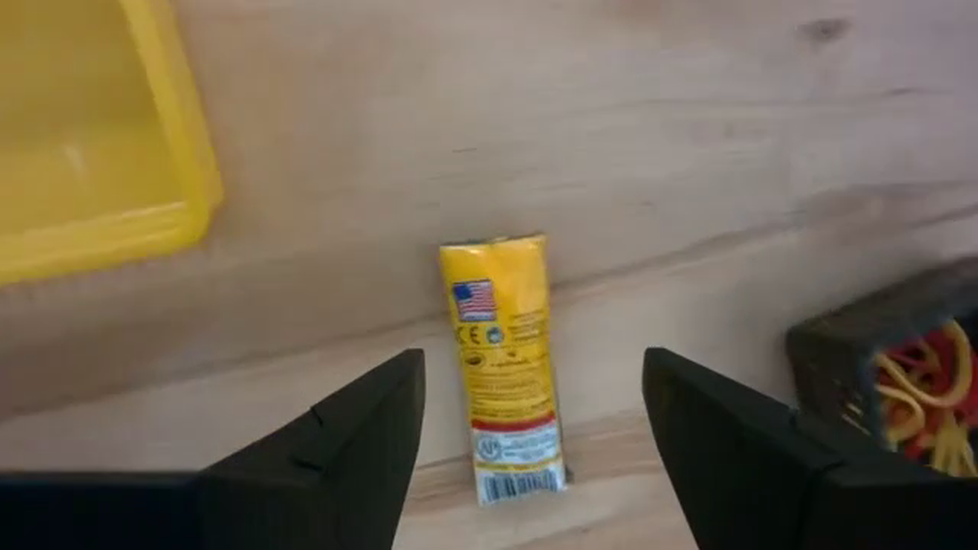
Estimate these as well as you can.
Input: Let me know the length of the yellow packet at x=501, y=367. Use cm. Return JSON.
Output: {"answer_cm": 9.0}
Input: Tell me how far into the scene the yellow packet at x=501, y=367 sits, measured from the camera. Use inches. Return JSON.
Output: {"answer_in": 6.5}
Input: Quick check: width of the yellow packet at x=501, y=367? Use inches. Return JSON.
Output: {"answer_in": 1.2}
